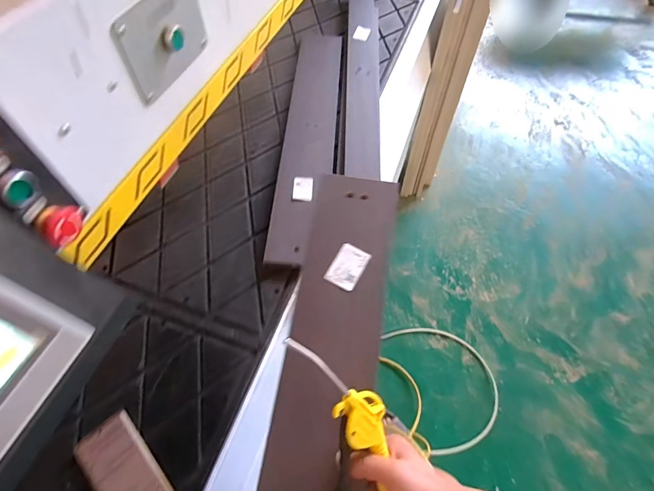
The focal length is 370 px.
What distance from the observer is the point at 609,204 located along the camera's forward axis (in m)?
1.786

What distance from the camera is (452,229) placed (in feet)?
5.678

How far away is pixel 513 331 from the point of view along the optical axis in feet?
4.887

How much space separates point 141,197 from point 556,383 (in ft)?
5.093

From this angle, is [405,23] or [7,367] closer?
[7,367]

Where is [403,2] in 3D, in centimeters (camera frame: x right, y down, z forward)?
(25.8, -81.8, 123.1)

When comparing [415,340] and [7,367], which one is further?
[415,340]

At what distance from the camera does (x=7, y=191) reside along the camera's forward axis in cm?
31.4

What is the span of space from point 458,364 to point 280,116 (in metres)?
1.131

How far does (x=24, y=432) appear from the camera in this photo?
0.275 m

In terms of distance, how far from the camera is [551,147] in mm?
2037

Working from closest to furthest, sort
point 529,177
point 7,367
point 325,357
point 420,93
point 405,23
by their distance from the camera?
1. point 7,367
2. point 325,357
3. point 405,23
4. point 420,93
5. point 529,177

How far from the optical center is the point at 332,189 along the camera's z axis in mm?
559

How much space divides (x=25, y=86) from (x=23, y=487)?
53.4cm

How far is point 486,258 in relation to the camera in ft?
5.457

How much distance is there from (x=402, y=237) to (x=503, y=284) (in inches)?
18.81

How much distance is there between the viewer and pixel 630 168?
6.279 feet

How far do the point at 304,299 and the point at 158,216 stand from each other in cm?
43.8

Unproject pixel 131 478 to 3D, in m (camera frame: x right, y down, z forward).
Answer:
(-0.274, 0.327, 0.513)

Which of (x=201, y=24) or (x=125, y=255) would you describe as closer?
(x=201, y=24)

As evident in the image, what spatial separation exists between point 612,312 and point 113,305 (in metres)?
1.838

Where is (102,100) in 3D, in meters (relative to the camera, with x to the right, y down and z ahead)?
(-0.242, -0.157, 0.394)

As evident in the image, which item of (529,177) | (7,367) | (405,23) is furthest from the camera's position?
(529,177)
